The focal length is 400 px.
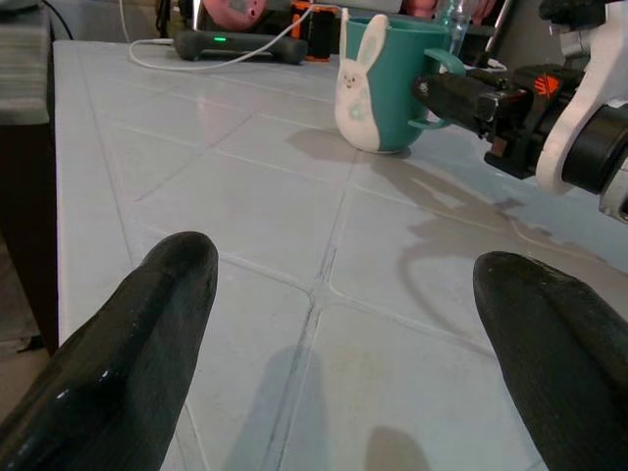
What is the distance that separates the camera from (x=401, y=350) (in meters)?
0.156

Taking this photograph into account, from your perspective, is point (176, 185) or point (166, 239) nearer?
point (166, 239)

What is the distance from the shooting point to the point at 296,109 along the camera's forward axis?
0.415m

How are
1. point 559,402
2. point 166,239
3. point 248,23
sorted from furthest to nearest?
point 248,23, point 166,239, point 559,402

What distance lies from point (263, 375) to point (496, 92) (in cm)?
18.4

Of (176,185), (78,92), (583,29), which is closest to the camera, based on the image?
(583,29)

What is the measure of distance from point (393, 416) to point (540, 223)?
19.6 cm

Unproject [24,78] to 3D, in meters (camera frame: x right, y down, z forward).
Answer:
(-0.277, -0.148, 0.374)

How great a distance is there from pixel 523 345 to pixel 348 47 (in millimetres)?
263

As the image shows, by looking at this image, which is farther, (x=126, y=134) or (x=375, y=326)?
(x=126, y=134)

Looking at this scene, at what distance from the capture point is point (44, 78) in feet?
1.271

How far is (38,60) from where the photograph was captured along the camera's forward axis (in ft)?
1.429

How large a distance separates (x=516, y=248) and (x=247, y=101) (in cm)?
30.4

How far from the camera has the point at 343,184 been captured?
275 mm

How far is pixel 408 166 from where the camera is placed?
0.320m

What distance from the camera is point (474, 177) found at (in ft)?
1.054

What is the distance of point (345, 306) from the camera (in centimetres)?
17.3

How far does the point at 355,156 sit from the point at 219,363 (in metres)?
0.223

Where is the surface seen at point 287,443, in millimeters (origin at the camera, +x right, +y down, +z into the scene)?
(-9, 62, 119)

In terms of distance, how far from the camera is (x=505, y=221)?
0.261 metres

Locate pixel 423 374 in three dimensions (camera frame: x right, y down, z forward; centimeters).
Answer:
(4.0, 5.2, 14.8)

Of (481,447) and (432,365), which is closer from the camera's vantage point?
(481,447)

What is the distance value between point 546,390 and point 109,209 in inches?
8.31
